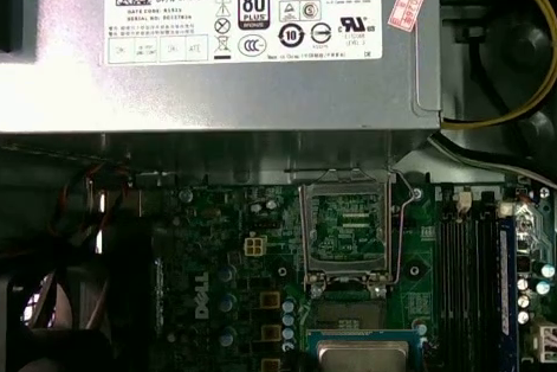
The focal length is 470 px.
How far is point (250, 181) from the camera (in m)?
0.278
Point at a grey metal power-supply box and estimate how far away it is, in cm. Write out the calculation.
Location: (225, 18)
Edges: (24, 32), (438, 32)
Apparent size = 438 − 24 = 414 px
Real size ≈ 11.6 cm
Distance = focal length × real size / apparent size = 470 × 11.6 / 414 = 13.2 cm
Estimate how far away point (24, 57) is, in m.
0.130
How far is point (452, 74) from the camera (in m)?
0.281
